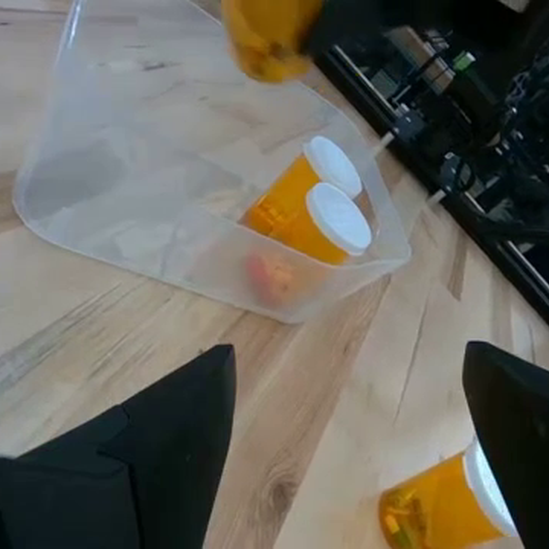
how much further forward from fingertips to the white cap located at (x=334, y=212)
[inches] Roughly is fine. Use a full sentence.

For the fingertips to be even with the white cap located at (x=334, y=212), the arm must advance 7 in.

